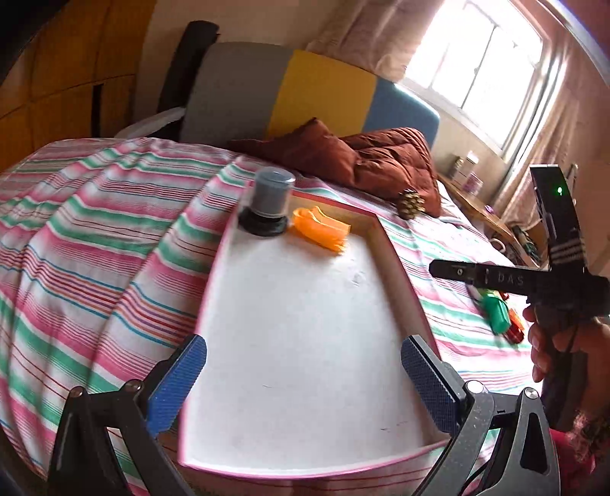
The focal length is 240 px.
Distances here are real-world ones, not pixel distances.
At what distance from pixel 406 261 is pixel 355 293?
0.477 feet

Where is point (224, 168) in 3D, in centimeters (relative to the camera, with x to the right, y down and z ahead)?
(-12.5, -15.7, 33.6)

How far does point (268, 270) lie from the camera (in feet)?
0.727

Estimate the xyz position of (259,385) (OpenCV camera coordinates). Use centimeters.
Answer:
(-2.9, 8.0, 14.3)

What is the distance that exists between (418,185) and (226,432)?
23.97 inches

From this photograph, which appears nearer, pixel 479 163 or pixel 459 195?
pixel 459 195

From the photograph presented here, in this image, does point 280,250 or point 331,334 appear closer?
point 331,334

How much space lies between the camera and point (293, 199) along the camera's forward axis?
0.300 metres

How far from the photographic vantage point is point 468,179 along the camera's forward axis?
3.574 feet

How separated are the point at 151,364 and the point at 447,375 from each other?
17.2cm

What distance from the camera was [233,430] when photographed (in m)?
0.115

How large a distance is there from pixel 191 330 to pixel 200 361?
0.070 metres

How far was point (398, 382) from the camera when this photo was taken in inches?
6.73

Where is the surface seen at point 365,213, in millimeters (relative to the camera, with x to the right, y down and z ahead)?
(89, -76, 321)

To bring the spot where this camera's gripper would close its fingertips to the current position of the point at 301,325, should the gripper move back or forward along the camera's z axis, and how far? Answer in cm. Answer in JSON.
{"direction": "forward", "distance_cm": 5.8}

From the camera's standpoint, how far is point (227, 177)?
1.086 ft

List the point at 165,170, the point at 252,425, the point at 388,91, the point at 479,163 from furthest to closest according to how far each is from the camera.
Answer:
the point at 479,163, the point at 388,91, the point at 165,170, the point at 252,425

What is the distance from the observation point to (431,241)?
424mm

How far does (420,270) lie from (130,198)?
43.0 centimetres

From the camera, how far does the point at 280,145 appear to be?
394 millimetres

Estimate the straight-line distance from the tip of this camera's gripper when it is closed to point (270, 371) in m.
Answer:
0.050

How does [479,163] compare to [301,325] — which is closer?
[301,325]

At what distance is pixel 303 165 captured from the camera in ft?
1.361

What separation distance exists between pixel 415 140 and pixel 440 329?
0.620 m

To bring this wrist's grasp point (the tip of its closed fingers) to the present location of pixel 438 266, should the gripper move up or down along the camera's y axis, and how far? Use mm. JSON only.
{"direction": "up", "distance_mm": 35}

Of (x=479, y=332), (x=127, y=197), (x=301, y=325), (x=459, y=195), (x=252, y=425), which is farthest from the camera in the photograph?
(x=459, y=195)

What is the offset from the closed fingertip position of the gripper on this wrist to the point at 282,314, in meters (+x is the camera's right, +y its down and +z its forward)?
(-0.017, 0.005, 0.060)
